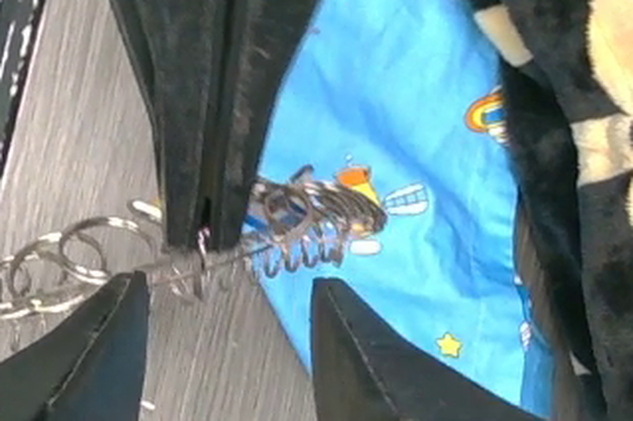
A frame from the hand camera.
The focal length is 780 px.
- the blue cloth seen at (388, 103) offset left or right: right by 83 millimetres
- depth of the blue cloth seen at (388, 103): 421 millimetres
